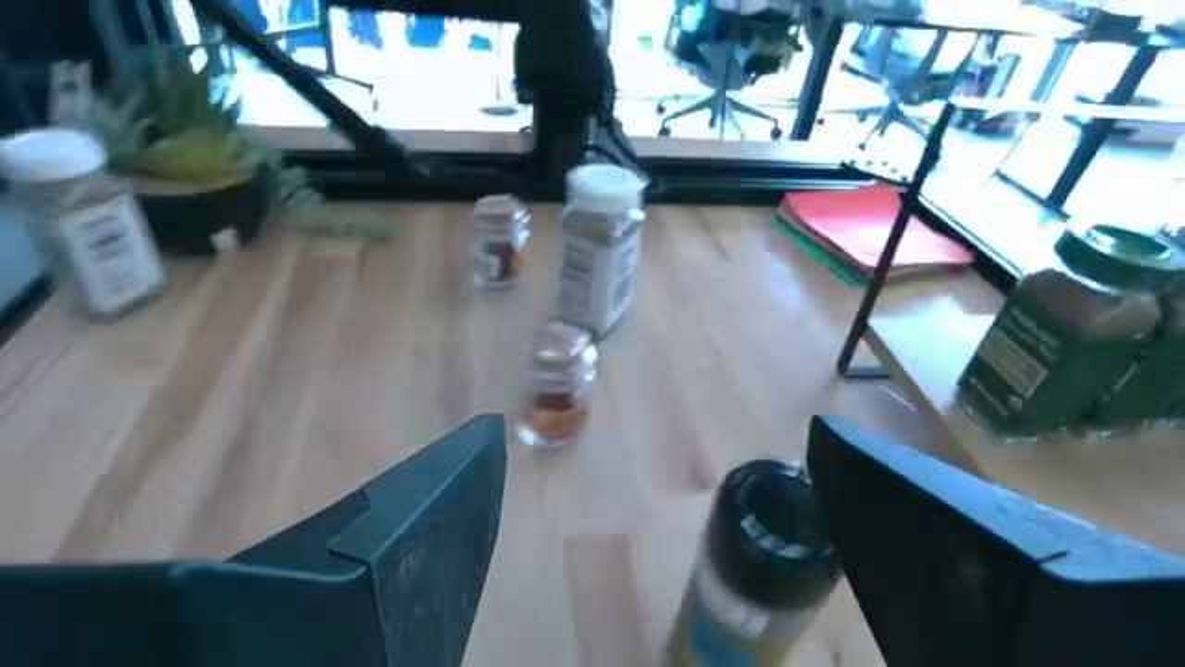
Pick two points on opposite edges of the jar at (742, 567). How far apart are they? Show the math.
True size: about 4.1 cm
Edge pixels: (696, 553), (828, 594)
Size in the image = sqrt((828 - 696)^2 + (594 - 553)^2) = 138 px
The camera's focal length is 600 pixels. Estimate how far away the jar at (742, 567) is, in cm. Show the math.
Depth = focal length * true size / size in the image = 600 * 4.1 / 138 = 17.8 cm
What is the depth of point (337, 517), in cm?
6.7
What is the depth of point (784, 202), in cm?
58.3
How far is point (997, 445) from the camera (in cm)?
30.3
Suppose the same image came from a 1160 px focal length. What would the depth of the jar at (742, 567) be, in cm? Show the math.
Depth = focal length * true size / size in the image = 1160 * 4.1 / 138 = 34.5 cm
